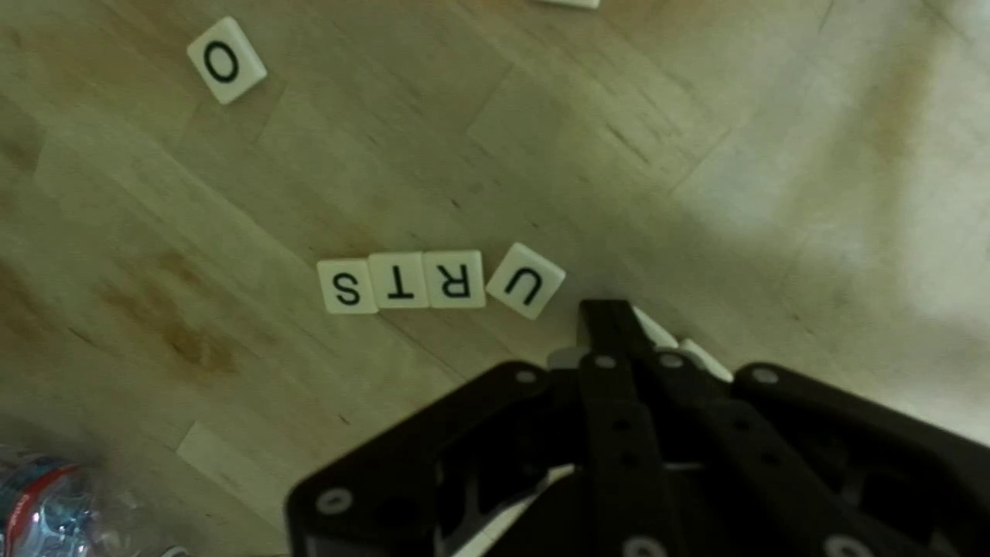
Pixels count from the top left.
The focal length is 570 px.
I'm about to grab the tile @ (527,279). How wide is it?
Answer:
approx. 1.8 cm
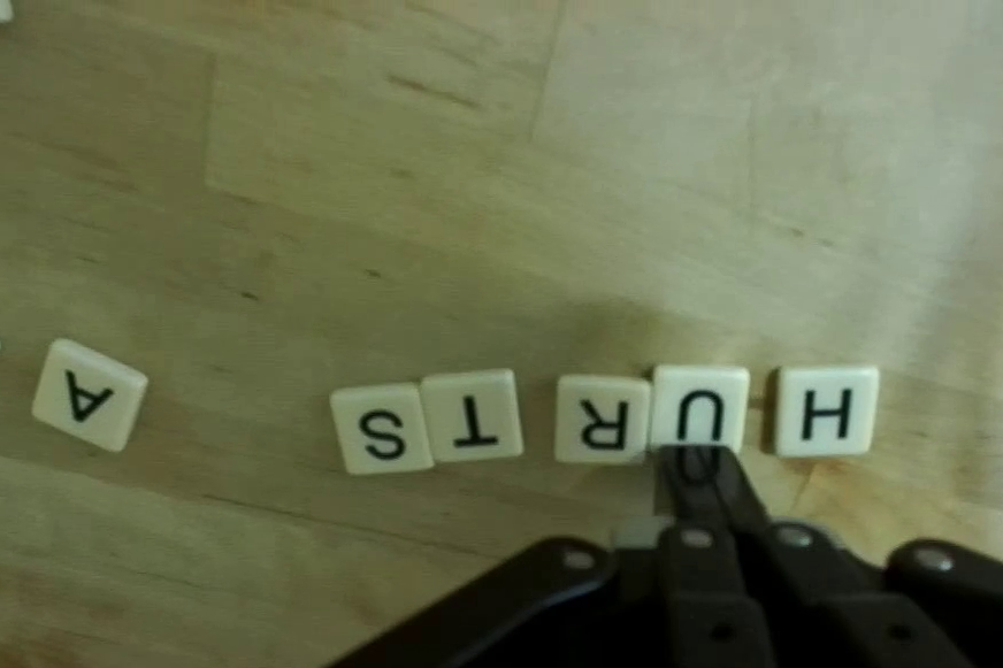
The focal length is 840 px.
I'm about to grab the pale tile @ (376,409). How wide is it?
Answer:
approx. 1.9 cm
